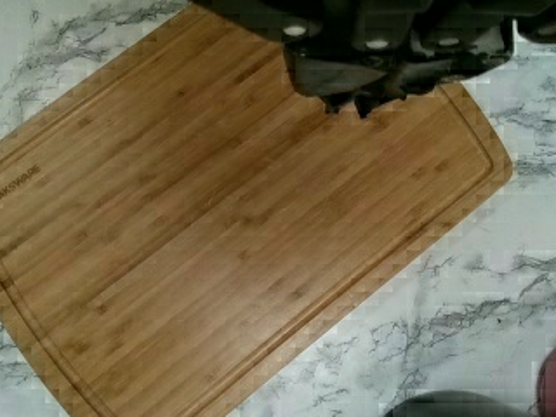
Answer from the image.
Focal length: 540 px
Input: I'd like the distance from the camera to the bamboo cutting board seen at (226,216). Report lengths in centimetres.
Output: Approximately 44.2 centimetres
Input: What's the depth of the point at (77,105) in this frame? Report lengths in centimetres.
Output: Approximately 46.1 centimetres
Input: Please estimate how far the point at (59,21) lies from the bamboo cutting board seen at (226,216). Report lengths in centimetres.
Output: Approximately 24.4 centimetres
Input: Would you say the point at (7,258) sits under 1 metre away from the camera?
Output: Yes
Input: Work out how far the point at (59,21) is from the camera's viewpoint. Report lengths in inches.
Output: Approximately 19.2 inches
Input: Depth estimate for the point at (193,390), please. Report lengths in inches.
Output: Approximately 16.6 inches
